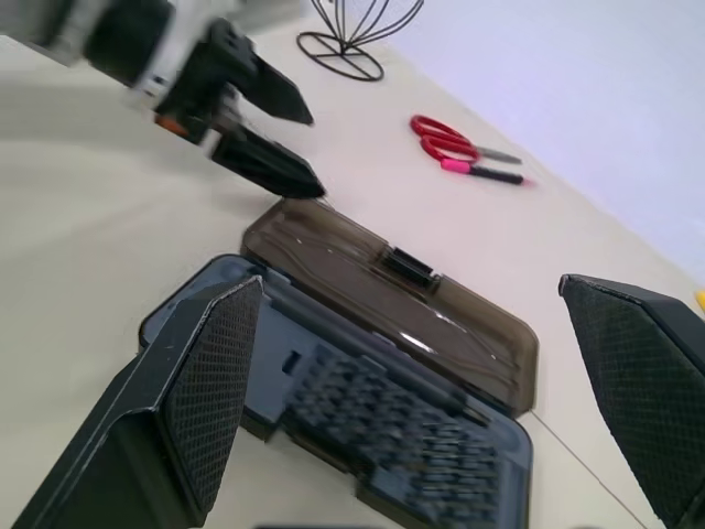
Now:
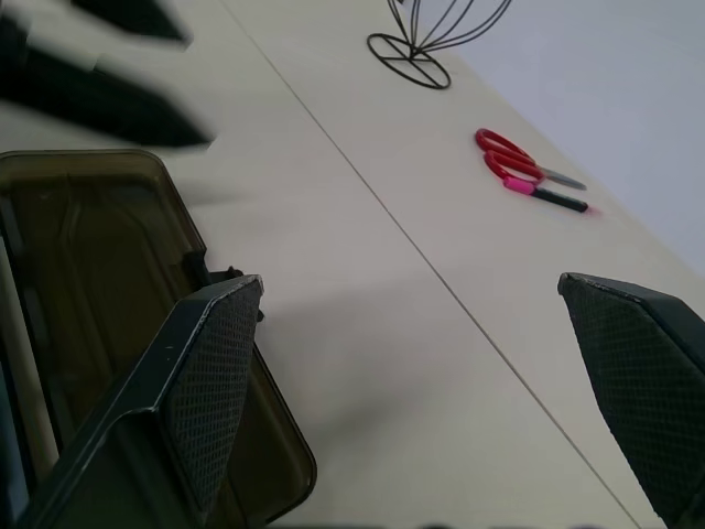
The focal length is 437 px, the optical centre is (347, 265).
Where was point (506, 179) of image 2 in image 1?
[442, 160]
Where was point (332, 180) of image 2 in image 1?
hidden
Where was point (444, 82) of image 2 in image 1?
[377, 73]
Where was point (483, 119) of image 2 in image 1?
[415, 105]
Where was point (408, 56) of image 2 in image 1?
[339, 52]
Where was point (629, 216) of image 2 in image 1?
[563, 183]
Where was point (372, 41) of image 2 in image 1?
[302, 40]
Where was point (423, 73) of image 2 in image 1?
[355, 67]
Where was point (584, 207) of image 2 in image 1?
[520, 180]
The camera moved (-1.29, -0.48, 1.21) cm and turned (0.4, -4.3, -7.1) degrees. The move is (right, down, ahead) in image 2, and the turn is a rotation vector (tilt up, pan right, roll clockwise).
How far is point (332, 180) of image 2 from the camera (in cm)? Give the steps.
In image 1: hidden, so can't triangulate
Estimated depth ≈ 33.5 cm
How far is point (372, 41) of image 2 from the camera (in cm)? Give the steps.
In image 1: (302, 40)
Lens distortion: small
With the camera's turn undone = (302, 40) rotated by (-0.4, 4.3, 7.1) degrees = (363, 43)
Shift in x = 363 − 372 = -9 px, too small to triangulate
Estimated depth ≈ 59.9 cm
